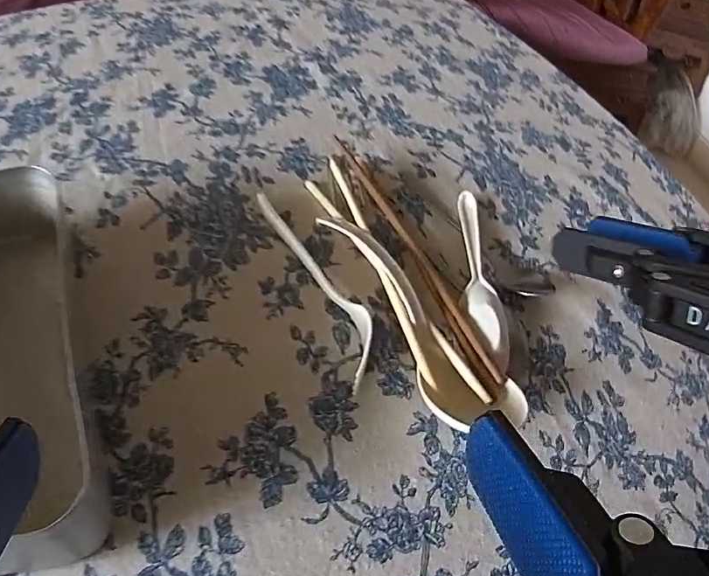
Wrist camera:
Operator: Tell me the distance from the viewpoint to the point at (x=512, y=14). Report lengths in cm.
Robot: 94.3 cm
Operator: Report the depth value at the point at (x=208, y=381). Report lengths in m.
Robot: 0.256 m
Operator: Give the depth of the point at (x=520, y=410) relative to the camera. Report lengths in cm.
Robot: 26.0 cm
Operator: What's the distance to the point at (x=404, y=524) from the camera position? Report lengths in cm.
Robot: 22.7 cm
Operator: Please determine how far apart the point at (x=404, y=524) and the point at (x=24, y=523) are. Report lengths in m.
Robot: 0.171 m
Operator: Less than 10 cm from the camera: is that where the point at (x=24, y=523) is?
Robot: No
